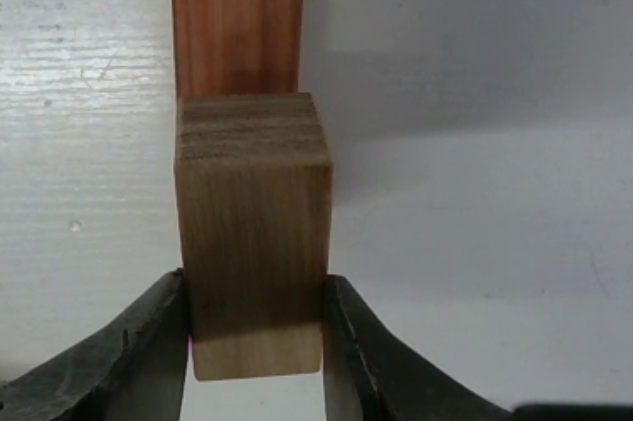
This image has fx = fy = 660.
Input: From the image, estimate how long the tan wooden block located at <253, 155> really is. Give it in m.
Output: 0.064
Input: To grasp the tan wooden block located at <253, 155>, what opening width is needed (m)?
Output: 0.030
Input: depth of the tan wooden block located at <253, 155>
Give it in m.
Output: 0.127
